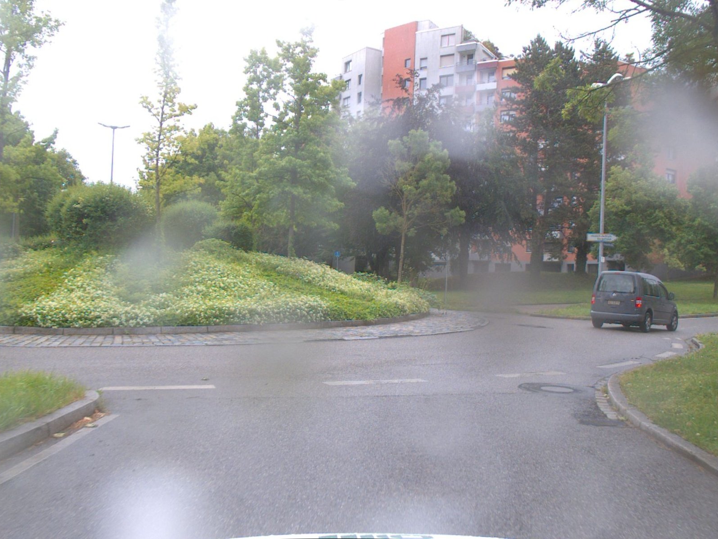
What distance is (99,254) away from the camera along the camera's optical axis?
20860 mm

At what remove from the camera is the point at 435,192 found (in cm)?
4189

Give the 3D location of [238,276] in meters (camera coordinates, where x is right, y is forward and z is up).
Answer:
(-3.31, 19.76, -0.17)

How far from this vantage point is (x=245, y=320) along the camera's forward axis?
16526 mm

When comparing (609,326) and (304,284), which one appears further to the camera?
(609,326)

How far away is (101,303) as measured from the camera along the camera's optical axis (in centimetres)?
1580

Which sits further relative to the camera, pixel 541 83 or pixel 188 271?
pixel 188 271

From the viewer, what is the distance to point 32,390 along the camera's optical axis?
21.5ft

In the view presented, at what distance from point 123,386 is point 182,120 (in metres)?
13.8

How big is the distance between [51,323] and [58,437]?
32.5 ft

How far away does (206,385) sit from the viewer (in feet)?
29.5

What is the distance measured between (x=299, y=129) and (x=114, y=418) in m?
18.9

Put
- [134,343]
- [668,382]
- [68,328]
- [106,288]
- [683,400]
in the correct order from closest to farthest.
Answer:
[683,400] < [668,382] < [134,343] < [68,328] < [106,288]

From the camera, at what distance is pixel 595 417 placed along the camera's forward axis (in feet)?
26.7

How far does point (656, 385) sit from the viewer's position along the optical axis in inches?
367

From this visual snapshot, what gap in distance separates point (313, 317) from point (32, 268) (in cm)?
800

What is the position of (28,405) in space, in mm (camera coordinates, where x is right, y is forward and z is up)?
(-2848, 6180, -1115)

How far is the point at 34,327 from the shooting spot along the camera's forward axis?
1509 centimetres

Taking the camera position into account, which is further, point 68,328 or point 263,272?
point 263,272

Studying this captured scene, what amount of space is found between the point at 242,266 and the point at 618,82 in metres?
12.4

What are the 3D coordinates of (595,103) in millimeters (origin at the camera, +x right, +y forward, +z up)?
(3811, 11796, 2560)

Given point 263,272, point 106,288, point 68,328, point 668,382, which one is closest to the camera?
point 668,382

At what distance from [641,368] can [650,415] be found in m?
3.77
